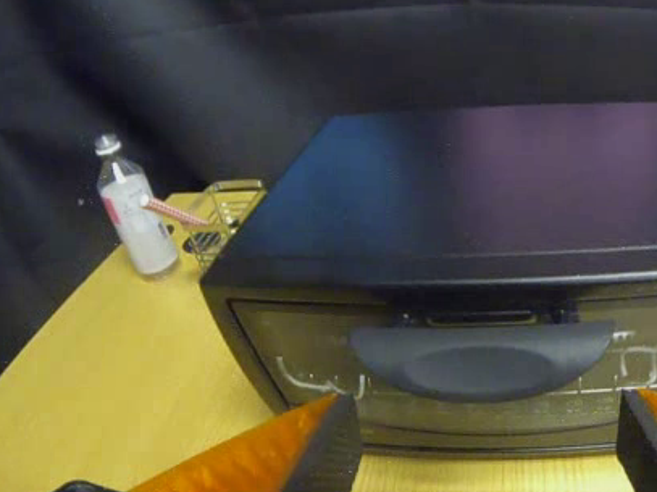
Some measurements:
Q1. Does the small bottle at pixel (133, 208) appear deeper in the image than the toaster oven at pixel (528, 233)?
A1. yep

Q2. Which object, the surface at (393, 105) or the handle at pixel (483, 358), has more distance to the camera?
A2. surface at (393, 105)

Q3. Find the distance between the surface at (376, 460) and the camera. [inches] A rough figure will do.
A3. 13

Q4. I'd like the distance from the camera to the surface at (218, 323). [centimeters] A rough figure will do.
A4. 27

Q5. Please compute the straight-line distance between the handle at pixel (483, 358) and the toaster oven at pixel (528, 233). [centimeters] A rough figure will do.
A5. 7

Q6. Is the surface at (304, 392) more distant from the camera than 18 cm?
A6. yep

